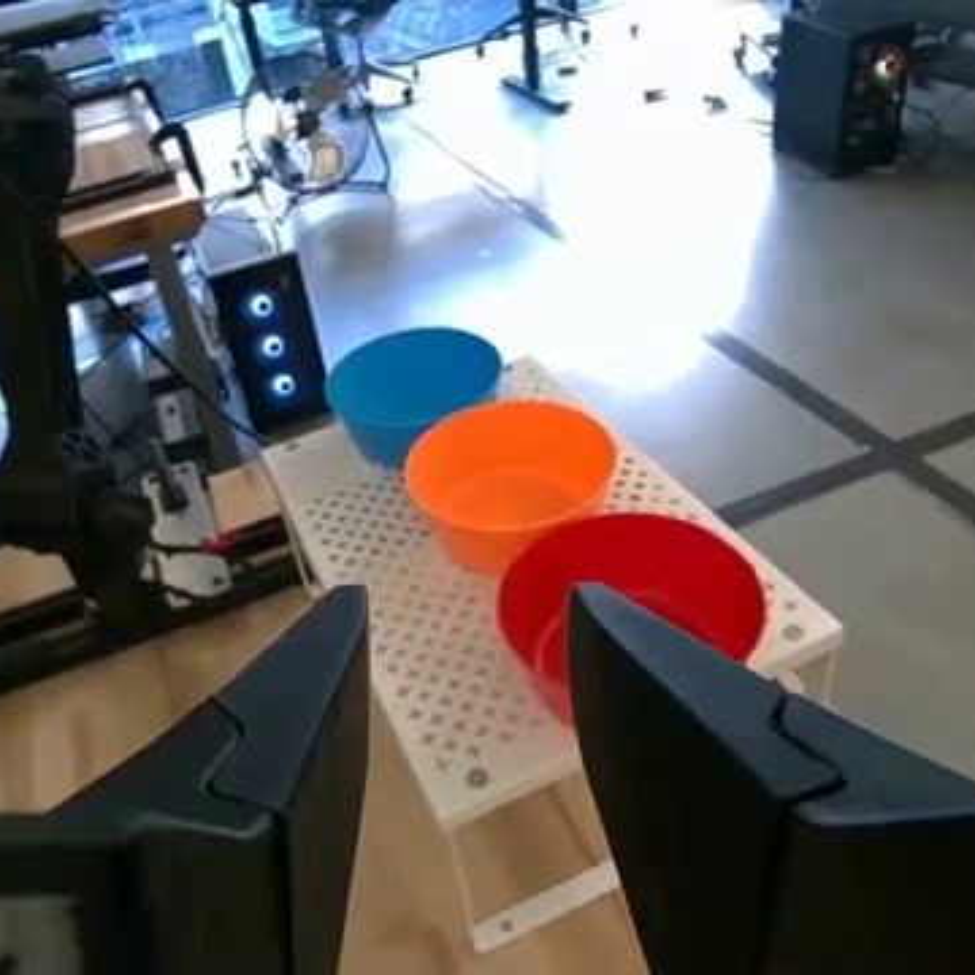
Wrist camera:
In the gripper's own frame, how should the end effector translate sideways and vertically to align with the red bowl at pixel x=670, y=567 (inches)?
To center the red bowl at pixel x=670, y=567 on the tool axis, the gripper moves 4.8 in to the right and 5.5 in down.
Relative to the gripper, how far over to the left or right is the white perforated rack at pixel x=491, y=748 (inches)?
The left/right displacement of the white perforated rack at pixel x=491, y=748 relative to the tool tip is 1.1 in to the right.
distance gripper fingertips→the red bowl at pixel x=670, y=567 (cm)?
The straight-line distance between the gripper tips and the red bowl at pixel x=670, y=567 is 35.2 cm.
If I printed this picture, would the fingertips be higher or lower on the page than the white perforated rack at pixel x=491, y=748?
The fingertips are higher in the picture.
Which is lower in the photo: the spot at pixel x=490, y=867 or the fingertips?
The spot at pixel x=490, y=867 is lower in the photo.
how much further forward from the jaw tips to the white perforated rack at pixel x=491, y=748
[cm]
The approach-axis offset between the TCP and the white perforated rack at pixel x=491, y=748 is 23.8 cm.
